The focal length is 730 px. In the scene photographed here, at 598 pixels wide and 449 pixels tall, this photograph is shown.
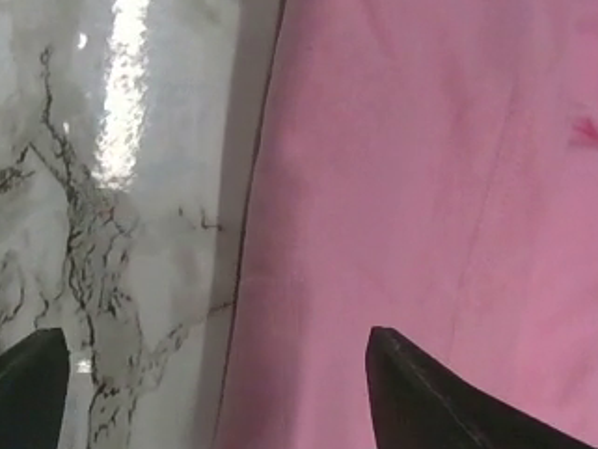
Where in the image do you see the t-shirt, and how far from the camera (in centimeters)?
(535,79), 22.2 centimeters

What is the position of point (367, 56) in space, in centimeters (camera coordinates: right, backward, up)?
(1.8, -19.8, 4.4)

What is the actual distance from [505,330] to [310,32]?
0.104 m

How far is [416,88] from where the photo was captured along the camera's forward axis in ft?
0.669

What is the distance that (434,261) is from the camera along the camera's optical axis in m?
0.208

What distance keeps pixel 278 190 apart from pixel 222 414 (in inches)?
2.39

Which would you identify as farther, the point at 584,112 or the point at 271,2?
the point at 584,112

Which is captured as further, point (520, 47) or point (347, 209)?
point (520, 47)

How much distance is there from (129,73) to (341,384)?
9.9cm

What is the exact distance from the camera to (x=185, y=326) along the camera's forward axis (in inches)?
7.47

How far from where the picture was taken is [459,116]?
210 millimetres

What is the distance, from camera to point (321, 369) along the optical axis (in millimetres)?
193

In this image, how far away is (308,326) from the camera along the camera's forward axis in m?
0.191

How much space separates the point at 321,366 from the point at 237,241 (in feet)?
0.131

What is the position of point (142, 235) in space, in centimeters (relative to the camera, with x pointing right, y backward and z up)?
(-4.0, -18.6, -0.3)

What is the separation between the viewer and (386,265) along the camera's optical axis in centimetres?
20.1

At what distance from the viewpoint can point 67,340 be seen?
6.96 inches

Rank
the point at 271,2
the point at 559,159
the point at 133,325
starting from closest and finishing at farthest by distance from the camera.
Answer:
the point at 133,325 → the point at 271,2 → the point at 559,159
